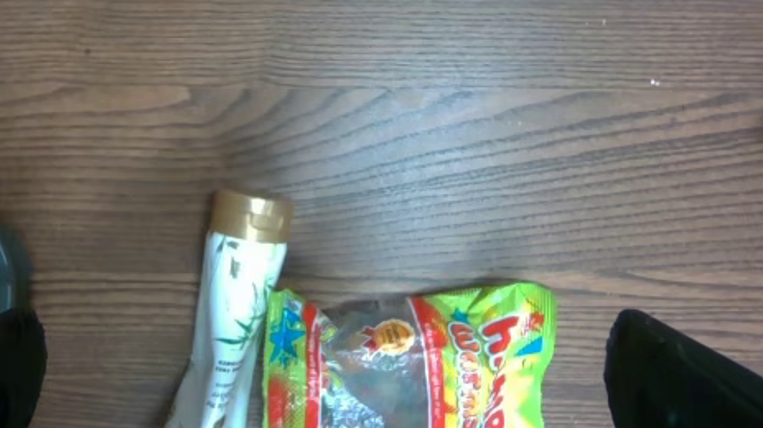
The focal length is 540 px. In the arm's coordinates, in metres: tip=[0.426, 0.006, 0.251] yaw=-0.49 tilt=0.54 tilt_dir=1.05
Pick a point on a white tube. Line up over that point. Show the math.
White tube: at (244, 254)
Spot straight below the gripper: (308, 233)
Error right in the image ≈ -0.035 m
Error up in the image ≈ -0.009 m
Image right, in the arm's axes = (cos(yaw), sin(yaw)) = (cos(-0.49), sin(-0.49)) = (0.882, -0.471)
Image up, in the arm's axes = (-sin(yaw), cos(yaw)) = (0.471, 0.882)
Move = error right × image right + error up × image up = -0.035 × (0.882, -0.471) + (-0.009) × (0.471, 0.882) = (-0.035, 0.009) m
Target = tip + move = (0.426, 0.006) + (-0.035, 0.009) = (0.391, 0.015) m
Distance to move = √((-0.035)² + 0.009²) = 0.036 m
Lined up before the move (within 0.02 m)? 0.036 ≥ 0.02, so no
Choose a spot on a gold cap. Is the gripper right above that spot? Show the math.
Gold cap: at (252, 214)
Spot straight below the gripper: (308, 233)
Error right in the image ≈ -0.032 m
Error up in the image ≈ 0.013 m
Image right, in the arm's axes = (cos(yaw), sin(yaw)) = (cos(-0.49), sin(-0.49)) = (0.882, -0.471)
Image up, in the arm's axes = (-sin(yaw), cos(yaw)) = (0.471, 0.882)
Move = error right × image right + error up × image up = -0.032 × (0.882, -0.471) + 0.013 × (0.471, 0.882) = (-0.022, 0.027) m
Target = tip + move = (0.426, 0.006) + (-0.022, 0.027) = (0.404, 0.033) m
Distance to move = √((-0.022)² + 0.027²) = 0.035 m
Lined up (within 0.02 m)? 0.035 ≥ 0.02, so no
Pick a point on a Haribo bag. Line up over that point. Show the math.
Haribo bag: at (406, 371)
Spot straight below the gripper: (308, 233)
Error right in the image ≈ 0.057 m
Error up in the image ≈ -0.075 m
Image right, in the arm's axes = (cos(yaw), sin(yaw)) = (cos(-0.49), sin(-0.49)) = (0.882, -0.471)
Image up, in the arm's axes = (-sin(yaw), cos(yaw)) = (0.471, 0.882)
Move = error right × image right + error up × image up = 0.057 × (0.882, -0.471) + (-0.075) × (0.471, 0.882) = (0.015, -0.093) m
Target = tip + move = (0.426, 0.006) + (0.015, -0.093) = (0.441, -0.087) m
Distance to move = √(0.015² + (-0.093)²) = 0.094 m
Lined up before the move (within 0.02 m)? 0.094 ≥ 0.02, so no
